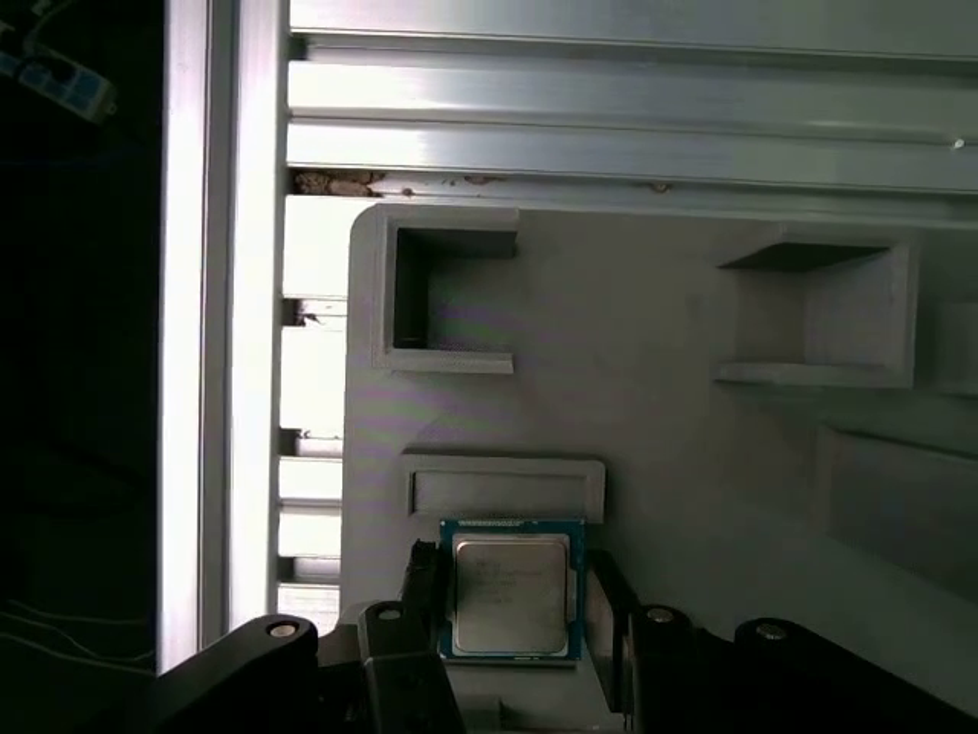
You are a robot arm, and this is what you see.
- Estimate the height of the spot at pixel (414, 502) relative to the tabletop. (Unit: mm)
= 17
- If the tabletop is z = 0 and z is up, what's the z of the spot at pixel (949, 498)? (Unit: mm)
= 57
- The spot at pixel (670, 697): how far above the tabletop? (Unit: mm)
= 104
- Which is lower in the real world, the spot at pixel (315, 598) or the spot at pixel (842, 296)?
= spot at pixel (315, 598)
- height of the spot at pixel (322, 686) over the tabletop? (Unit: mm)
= 87
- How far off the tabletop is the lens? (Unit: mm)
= 186
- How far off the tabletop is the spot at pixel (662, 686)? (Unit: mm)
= 101
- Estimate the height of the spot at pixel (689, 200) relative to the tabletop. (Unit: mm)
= 0
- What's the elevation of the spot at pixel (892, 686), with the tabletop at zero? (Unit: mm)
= 102
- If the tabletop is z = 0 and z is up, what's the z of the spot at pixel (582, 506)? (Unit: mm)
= 18
